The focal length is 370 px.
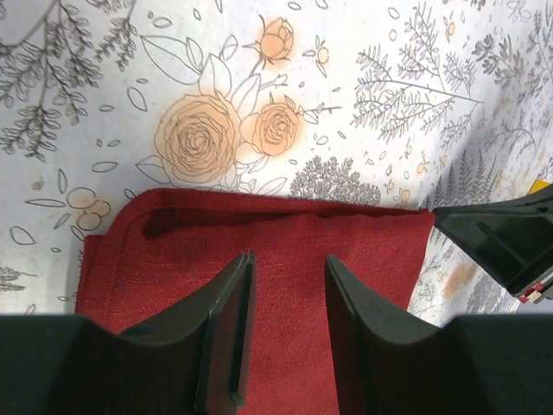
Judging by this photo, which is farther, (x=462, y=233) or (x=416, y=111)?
(x=462, y=233)

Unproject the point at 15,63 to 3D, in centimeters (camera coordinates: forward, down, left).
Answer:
(11.5, -4.3, 7.8)

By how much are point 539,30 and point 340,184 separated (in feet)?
0.865

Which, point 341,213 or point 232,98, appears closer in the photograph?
point 232,98

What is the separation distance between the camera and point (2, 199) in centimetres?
12.5

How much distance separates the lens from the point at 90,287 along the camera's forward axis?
0.142 meters

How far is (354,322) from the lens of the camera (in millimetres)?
79

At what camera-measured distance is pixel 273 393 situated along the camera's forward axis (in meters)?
0.240

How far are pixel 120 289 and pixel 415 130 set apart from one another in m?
0.212

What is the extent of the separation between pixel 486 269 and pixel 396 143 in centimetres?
13.4

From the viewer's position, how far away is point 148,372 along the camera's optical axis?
0.165 feet

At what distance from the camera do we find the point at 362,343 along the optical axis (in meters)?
0.069

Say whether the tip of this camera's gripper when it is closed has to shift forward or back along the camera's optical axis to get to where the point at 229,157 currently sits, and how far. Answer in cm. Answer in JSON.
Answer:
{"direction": "forward", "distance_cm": 2.3}

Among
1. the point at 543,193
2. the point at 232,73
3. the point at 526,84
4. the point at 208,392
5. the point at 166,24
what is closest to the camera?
the point at 208,392

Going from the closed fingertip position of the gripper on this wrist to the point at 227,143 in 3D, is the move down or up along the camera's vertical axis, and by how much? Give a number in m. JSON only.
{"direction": "up", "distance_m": 0.049}

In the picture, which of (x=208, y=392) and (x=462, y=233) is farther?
(x=462, y=233)

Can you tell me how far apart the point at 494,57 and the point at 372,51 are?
0.502ft

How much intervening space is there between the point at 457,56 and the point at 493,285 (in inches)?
15.57

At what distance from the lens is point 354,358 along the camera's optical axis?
0.077 meters

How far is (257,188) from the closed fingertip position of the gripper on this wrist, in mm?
52

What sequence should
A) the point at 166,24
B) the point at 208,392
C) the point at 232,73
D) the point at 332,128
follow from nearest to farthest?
the point at 208,392 → the point at 166,24 → the point at 232,73 → the point at 332,128

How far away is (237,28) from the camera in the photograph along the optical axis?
152mm

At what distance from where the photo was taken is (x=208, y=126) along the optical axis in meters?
0.161

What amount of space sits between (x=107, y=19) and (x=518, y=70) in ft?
1.134

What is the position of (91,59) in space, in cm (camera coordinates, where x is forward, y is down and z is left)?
(12.6, -4.9, 6.1)

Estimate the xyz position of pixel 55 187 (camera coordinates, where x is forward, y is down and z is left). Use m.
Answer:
(0.133, -0.007, 0.077)

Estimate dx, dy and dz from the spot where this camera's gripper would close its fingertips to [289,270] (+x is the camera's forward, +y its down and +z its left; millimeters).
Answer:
(53, 14, -3)
